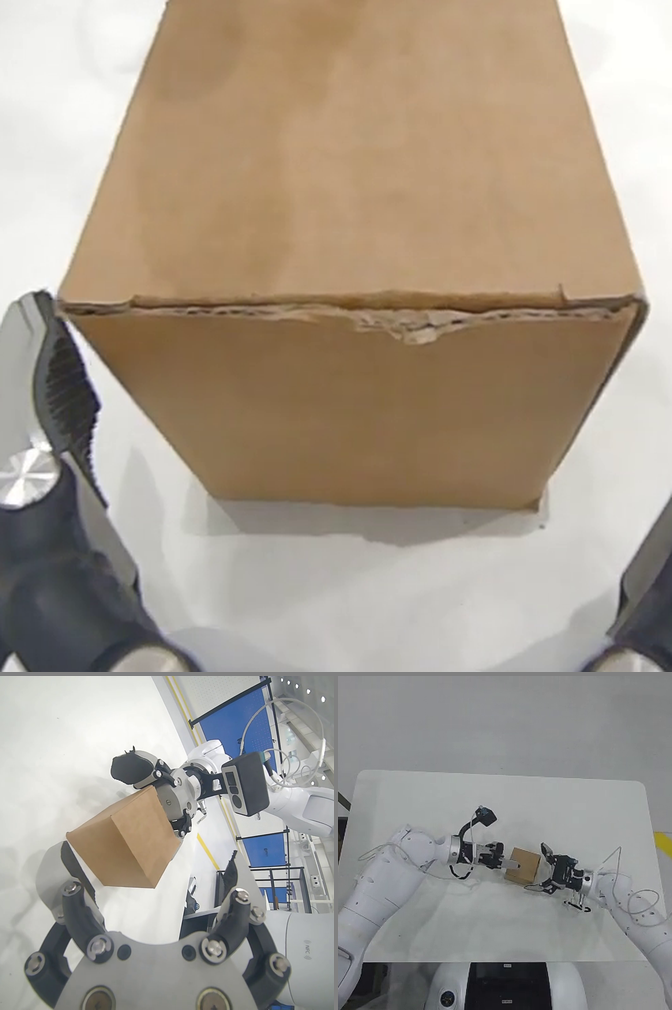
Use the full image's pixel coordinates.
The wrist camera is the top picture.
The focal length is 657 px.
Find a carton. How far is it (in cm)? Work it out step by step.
Position in the image: (356, 184)
Opposite edges: (74, 256), (630, 242)
Size in pixels = sqrt((630 - 74)**2 + (256 - 242)**2) = 556 px
True size ~ 7.4 cm
Depth = focal length * true size / size in pixels = 657 * 7.4 / 556 = 8.7 cm
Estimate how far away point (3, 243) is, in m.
0.206
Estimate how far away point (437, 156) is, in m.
0.097
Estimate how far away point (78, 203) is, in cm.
21.4
